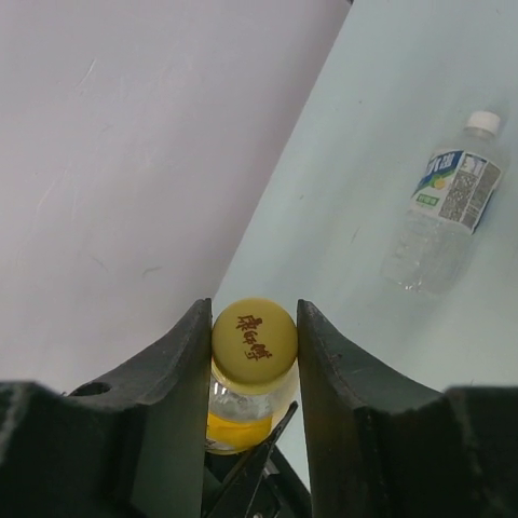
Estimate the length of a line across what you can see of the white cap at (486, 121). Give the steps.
Actual size ≈ 2.9 cm
Edge pixels: (469, 117), (498, 125)
Size in pixels = √((498 - 469)² + (125 - 117)²) = 30 px
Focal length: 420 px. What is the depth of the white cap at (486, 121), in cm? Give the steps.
Distance from the camera = focal length × actual size / size in pixels = 420 × 2.9 / 30 = 40.6 cm
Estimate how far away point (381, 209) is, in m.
0.556
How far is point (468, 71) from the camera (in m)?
0.503
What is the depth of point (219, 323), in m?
0.138
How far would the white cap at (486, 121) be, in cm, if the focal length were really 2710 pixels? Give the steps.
Distance from the camera = focal length × actual size / size in pixels = 2710 × 2.9 / 30 = 262.0 cm
